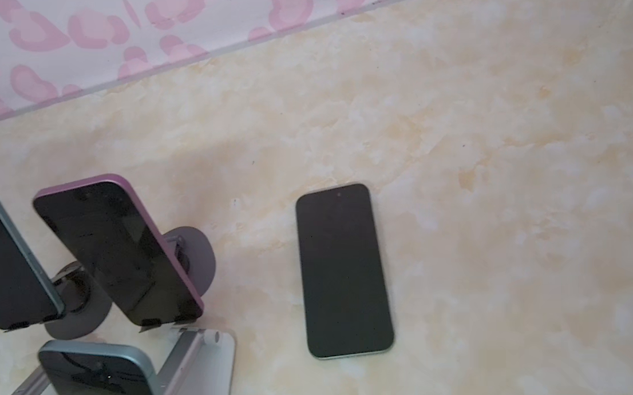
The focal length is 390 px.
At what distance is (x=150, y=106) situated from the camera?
0.49m

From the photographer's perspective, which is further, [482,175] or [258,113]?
[258,113]

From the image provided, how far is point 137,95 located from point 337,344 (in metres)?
0.40

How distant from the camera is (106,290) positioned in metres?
0.30

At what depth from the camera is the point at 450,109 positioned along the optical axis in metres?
0.41

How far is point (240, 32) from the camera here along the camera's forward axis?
53.4 cm

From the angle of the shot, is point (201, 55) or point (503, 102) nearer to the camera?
point (503, 102)

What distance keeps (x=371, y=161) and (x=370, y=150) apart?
0.01 m

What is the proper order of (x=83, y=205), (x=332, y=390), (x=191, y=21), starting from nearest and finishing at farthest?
1. (x=83, y=205)
2. (x=332, y=390)
3. (x=191, y=21)

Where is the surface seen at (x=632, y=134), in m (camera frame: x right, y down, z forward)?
(0.266, -0.047, 0.362)

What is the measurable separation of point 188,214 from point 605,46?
43.4 cm

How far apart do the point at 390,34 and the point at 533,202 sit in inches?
9.50

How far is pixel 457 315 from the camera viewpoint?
0.31 meters

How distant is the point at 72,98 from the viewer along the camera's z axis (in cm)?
54.1

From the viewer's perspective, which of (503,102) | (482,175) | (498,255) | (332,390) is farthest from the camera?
(503,102)

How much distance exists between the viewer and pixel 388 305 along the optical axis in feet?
1.01

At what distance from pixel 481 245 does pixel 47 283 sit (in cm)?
36.5

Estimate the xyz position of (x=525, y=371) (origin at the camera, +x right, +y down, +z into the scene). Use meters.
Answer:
(0.151, 0.119, 0.279)

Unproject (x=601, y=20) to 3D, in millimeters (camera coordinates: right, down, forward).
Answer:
(276, -158, 430)

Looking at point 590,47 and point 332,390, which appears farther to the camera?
point 590,47

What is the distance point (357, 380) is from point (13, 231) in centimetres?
29.1

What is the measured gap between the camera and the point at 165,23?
0.51 m

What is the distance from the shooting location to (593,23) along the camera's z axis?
430 millimetres
